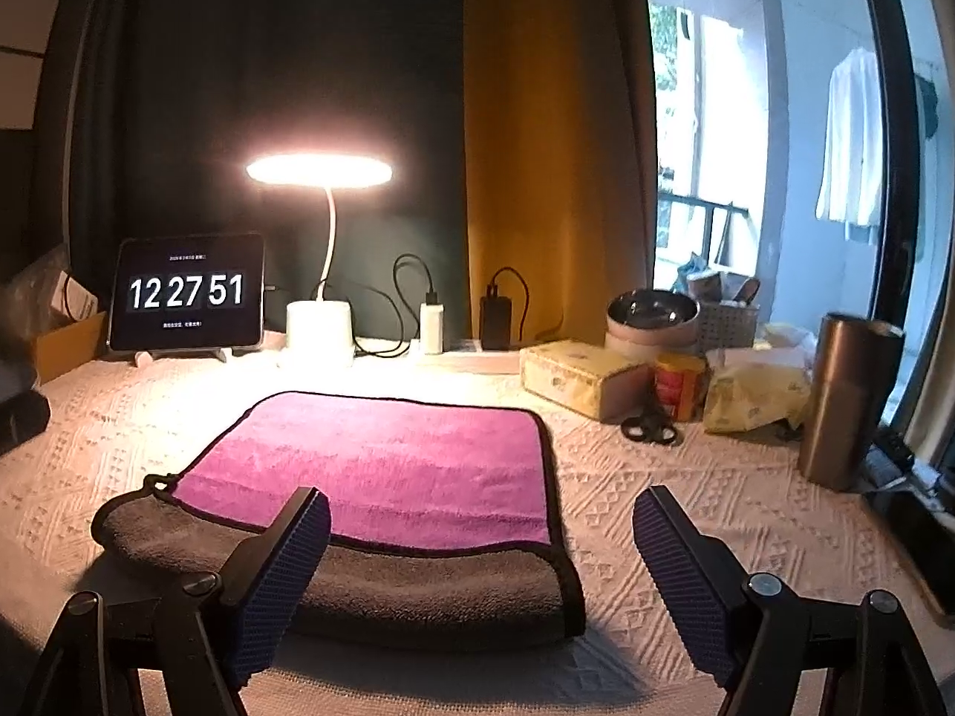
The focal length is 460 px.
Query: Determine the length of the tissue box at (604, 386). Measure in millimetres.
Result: I'd guess 155 mm.
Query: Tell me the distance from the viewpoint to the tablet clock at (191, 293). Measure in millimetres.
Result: I'd estimate 573 mm.
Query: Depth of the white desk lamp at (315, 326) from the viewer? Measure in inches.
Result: It's roughly 23.4 in from the lens.
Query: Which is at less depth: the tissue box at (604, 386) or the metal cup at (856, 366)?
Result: The nearer one is the metal cup.
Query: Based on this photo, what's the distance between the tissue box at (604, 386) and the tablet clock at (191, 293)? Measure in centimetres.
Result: ~57.8 cm
